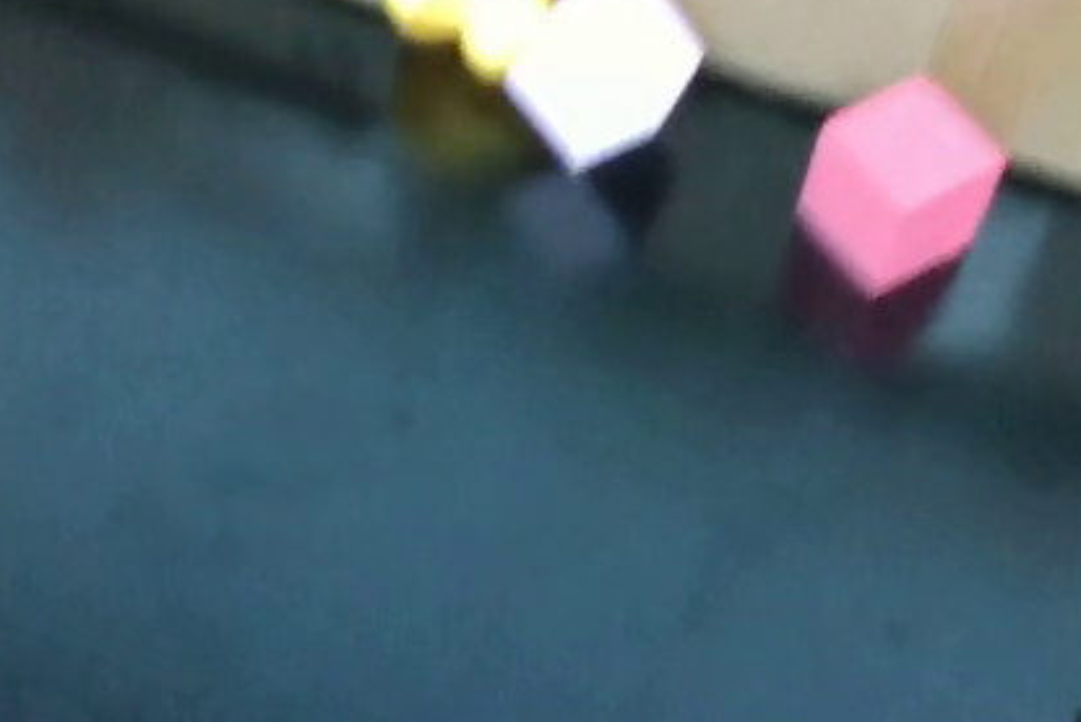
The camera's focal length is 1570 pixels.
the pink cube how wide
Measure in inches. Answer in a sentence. A grasp on the pink cube requires a jaw opening of about 2.2 in.
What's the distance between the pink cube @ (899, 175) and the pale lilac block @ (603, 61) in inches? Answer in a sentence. The pale lilac block lies at a distance from the pink cube of about 3.8 in.
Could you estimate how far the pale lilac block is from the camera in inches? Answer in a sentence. Measured from the camera, the pale lilac block is 18.3 in away.
